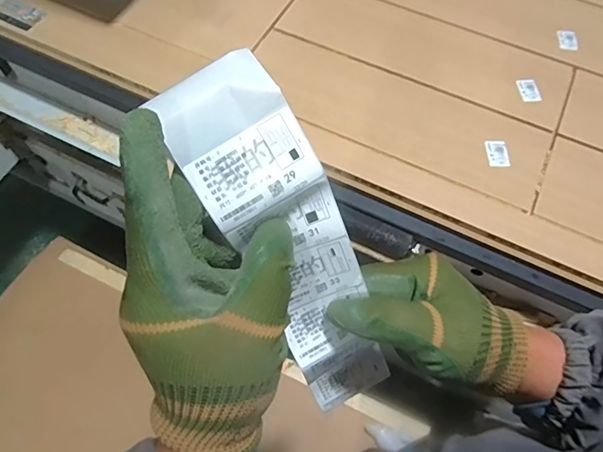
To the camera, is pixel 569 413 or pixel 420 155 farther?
pixel 420 155

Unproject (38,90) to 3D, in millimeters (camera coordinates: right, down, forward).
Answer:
(-685, -353, 1204)

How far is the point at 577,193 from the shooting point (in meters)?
0.896

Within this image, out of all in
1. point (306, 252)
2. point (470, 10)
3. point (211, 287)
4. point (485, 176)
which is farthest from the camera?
point (470, 10)

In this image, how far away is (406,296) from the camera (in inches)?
11.70

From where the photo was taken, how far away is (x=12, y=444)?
1357 mm

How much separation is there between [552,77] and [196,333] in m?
1.107

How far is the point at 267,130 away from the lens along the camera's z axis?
230 mm

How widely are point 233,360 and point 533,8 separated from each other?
1269mm

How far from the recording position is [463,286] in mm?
300

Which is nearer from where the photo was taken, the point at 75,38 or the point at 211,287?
the point at 211,287

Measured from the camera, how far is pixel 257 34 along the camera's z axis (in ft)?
3.592

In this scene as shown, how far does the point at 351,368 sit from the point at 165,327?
184 mm

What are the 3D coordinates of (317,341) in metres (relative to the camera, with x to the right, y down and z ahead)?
(0.011, 0.076, 0.305)

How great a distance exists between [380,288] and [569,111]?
92.2 centimetres

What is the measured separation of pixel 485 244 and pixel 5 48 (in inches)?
46.58

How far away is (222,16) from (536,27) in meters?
0.758

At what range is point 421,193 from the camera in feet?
2.891

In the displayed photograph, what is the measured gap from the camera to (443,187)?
0.888 metres

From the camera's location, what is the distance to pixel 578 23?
1152 mm

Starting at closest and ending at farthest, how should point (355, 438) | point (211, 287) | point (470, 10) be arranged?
point (211, 287) < point (470, 10) < point (355, 438)

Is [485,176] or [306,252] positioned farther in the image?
[485,176]

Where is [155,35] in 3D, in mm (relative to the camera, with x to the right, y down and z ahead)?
(-346, -450, 1094)
